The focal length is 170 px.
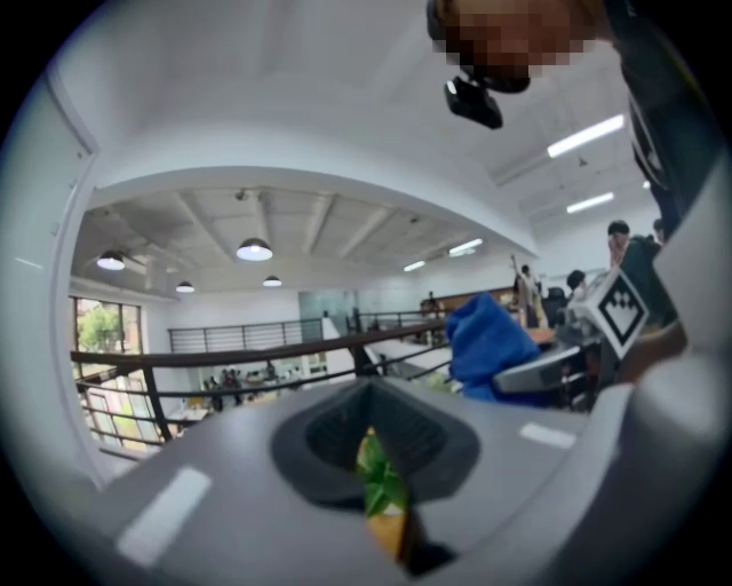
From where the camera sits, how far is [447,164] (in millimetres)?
1876

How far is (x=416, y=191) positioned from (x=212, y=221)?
13.167ft

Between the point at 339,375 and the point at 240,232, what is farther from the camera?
the point at 240,232

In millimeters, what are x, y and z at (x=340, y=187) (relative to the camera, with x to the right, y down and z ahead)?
(-205, -830, 1213)

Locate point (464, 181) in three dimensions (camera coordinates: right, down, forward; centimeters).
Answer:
(139.3, -158.6, 199.2)

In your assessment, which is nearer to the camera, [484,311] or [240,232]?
[484,311]

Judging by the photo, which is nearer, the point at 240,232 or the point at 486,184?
the point at 486,184

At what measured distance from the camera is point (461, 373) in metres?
0.167

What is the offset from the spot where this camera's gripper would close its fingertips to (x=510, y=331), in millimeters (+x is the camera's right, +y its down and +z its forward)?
(139, -14, 34)

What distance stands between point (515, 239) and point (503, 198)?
91.4 centimetres

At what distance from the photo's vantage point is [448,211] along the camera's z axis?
1683 millimetres

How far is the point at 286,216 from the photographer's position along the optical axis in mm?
3610

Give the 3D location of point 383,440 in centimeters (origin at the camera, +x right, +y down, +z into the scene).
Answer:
(1.0, 8.8, 8.4)

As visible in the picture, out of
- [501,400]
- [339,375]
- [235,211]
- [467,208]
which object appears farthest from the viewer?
[235,211]

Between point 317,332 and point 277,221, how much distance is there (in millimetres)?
3472

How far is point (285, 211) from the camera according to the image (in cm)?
340.5

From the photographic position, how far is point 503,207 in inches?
99.68

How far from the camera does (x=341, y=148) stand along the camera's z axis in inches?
46.02

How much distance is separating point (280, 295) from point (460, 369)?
18.132 feet

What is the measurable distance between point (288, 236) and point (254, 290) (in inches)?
75.35

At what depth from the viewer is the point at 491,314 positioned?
0.148 metres

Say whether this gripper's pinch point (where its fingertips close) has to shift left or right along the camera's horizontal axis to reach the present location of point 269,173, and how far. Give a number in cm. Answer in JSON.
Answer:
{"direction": "left", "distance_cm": 66.5}

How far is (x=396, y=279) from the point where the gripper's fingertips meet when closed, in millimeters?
6070

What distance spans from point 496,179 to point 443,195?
2333mm

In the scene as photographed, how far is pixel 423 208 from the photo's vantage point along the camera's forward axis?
162.2cm

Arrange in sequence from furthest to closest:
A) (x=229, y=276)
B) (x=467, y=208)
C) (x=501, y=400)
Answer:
(x=229, y=276), (x=467, y=208), (x=501, y=400)

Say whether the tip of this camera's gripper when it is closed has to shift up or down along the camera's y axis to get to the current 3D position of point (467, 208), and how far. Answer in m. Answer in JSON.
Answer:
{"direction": "up", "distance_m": 1.109}
